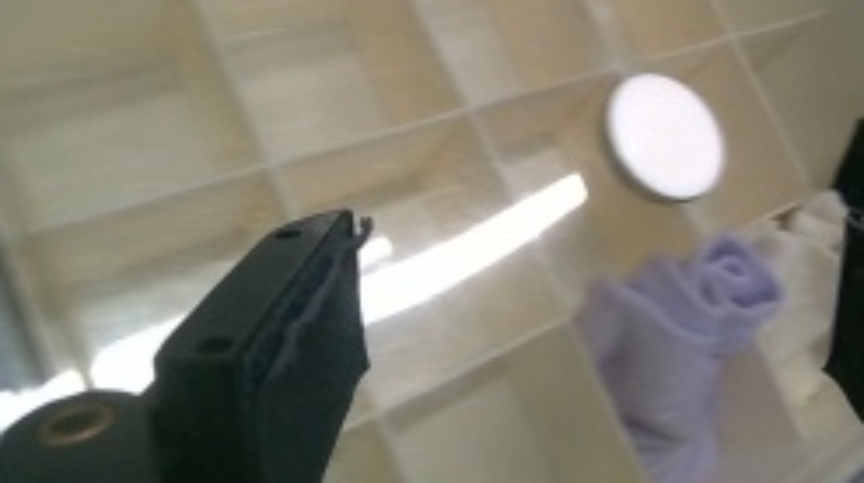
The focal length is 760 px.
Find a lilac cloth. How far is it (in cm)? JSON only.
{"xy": [669, 320], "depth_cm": 20.1}
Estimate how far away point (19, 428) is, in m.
0.065
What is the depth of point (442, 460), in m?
0.222
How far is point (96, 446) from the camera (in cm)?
6.3
